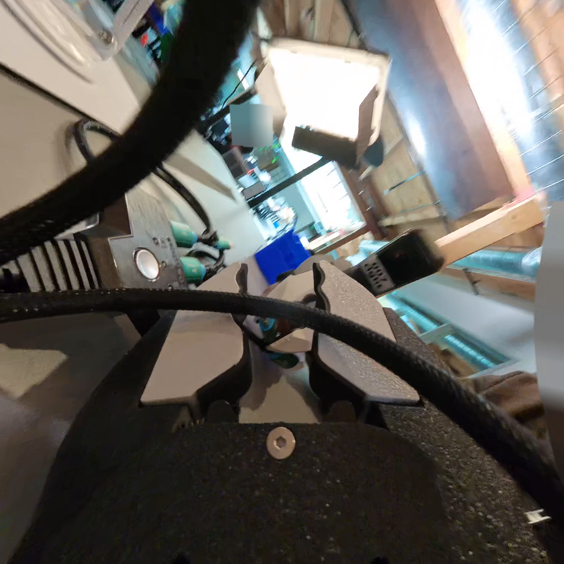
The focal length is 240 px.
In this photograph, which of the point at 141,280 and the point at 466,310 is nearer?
the point at 141,280

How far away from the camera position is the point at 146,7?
0.822 feet

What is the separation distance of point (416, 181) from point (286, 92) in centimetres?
442.1

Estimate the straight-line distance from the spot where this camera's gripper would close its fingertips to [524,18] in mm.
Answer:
2089

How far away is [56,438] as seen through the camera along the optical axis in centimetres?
8.3

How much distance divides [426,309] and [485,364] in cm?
116.9

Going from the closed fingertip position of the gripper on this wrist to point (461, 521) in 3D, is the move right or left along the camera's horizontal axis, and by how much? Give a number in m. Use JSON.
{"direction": "right", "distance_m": 0.031}

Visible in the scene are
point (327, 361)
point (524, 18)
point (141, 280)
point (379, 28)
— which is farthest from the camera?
point (379, 28)

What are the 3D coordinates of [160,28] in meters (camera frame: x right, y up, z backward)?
(-1.931, 4.019, -3.753)

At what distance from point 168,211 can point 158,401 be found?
0.226 meters

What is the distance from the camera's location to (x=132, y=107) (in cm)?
27.8

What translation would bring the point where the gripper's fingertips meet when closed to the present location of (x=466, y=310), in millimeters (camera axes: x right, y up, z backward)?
(2425, -383, -2974)

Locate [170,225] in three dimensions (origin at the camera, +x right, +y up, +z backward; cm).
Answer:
(-6.8, 3.5, -14.5)

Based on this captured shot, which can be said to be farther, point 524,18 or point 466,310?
point 466,310

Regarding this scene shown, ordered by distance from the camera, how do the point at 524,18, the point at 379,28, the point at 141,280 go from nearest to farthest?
the point at 141,280 < the point at 524,18 < the point at 379,28

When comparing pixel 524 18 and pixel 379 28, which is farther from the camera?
pixel 379 28

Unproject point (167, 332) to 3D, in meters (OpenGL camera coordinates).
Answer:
(-0.039, -0.018, -0.081)

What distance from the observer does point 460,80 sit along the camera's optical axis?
1783 mm

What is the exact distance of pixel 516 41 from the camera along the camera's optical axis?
1.232m

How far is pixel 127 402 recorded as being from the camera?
0.061 m

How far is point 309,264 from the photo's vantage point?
0.765 feet

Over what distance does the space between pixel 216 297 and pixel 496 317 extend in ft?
11.923

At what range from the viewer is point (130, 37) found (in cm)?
187.9

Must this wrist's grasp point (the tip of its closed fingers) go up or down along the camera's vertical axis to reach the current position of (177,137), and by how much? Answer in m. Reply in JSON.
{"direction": "up", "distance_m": 0.017}

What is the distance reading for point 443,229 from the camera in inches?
158.00

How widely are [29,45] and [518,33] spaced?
6.810ft

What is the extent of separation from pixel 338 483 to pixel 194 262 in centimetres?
14.9
